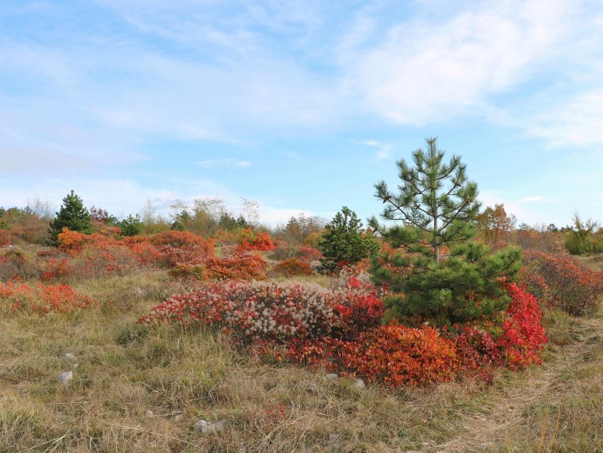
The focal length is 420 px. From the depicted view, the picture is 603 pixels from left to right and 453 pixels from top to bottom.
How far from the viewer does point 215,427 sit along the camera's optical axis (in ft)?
11.7

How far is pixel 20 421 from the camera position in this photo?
3596 millimetres

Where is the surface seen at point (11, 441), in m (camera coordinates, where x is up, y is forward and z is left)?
(-1.69, 3.39, 2.28)

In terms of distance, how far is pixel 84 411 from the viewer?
381 cm

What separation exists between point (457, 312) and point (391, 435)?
6.83 ft

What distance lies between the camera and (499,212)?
1777 cm

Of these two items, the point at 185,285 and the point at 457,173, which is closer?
the point at 457,173

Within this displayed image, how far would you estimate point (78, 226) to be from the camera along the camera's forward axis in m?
21.6

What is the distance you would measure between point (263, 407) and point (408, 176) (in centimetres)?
333

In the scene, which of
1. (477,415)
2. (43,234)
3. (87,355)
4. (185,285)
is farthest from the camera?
(43,234)

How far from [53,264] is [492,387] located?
1165 cm

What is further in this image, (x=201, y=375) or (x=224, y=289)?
(x=224, y=289)

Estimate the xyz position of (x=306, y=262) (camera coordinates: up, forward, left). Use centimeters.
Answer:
(-127, 1473, -19)

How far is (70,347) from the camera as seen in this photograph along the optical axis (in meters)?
5.59

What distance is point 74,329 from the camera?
6.46 metres

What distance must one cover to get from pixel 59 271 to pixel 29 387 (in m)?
7.90

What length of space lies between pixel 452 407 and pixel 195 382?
8.56ft

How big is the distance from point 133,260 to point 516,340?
10.7m

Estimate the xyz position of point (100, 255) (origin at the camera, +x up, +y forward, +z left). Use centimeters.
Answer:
(-87, 1275, 597)

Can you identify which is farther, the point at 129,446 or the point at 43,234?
the point at 43,234

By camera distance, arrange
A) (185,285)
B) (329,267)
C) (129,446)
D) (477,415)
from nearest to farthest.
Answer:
1. (129,446)
2. (477,415)
3. (185,285)
4. (329,267)

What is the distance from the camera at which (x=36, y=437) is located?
11.4 ft

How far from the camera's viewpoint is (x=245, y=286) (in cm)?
666
